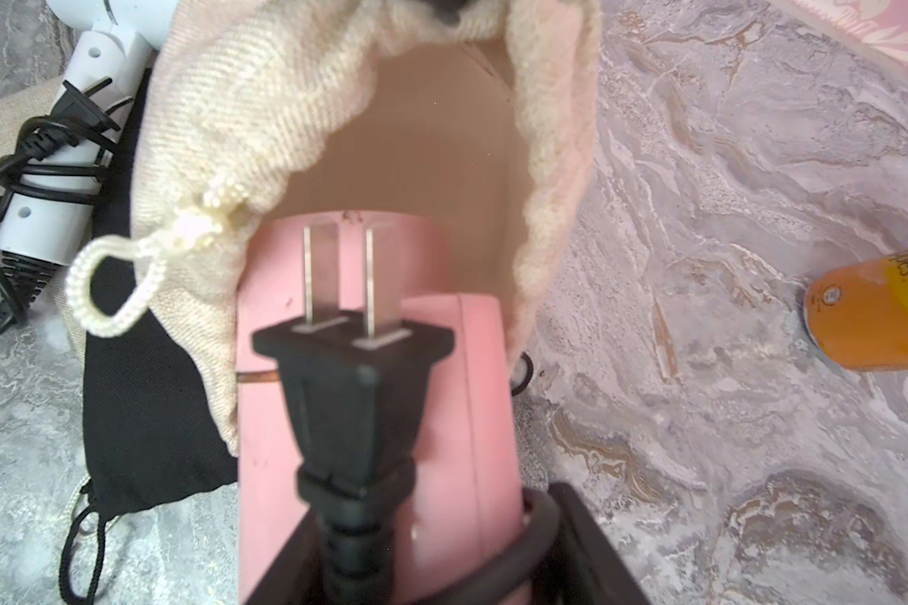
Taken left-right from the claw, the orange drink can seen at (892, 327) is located twenty-six centimetres to the right.
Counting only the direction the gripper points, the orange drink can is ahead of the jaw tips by fifteen centimetres.
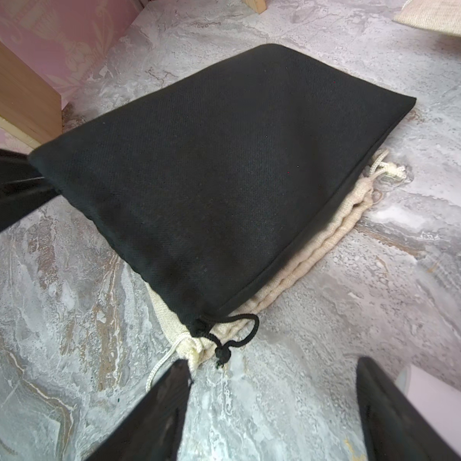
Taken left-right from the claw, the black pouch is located four centimetres to the left.
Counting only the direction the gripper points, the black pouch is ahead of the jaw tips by twelve centimetres.
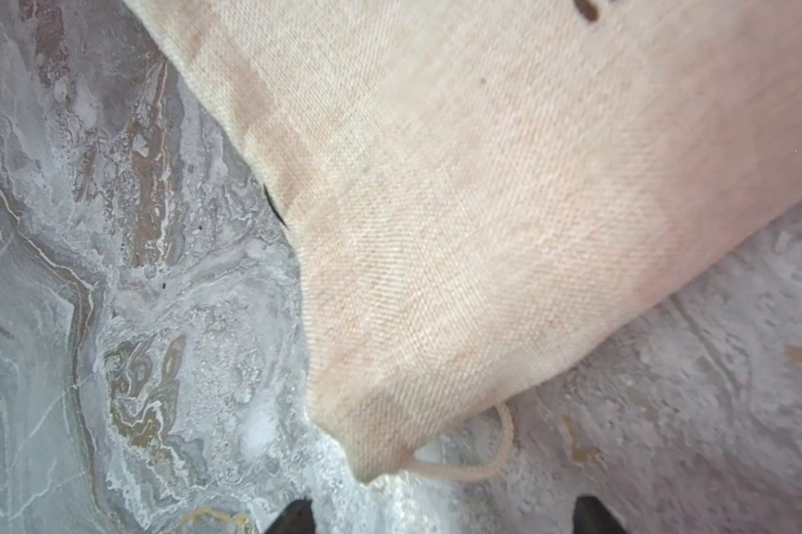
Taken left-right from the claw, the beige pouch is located two centimetres to the right.
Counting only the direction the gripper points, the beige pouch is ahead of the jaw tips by five centimetres.
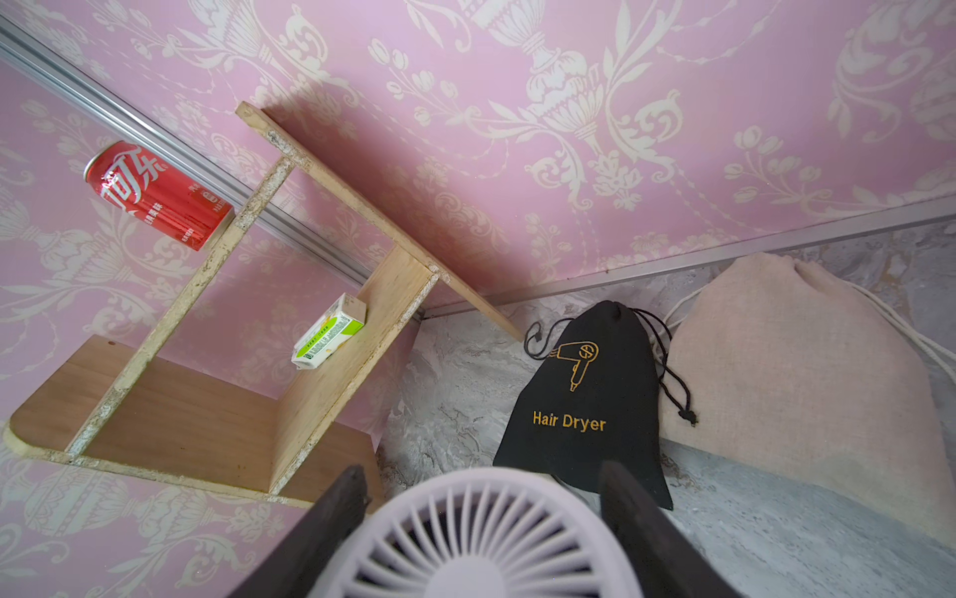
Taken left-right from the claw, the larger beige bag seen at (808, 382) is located twenty-seven centimetres to the right.
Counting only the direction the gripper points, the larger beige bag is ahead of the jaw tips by fifteen centimetres.
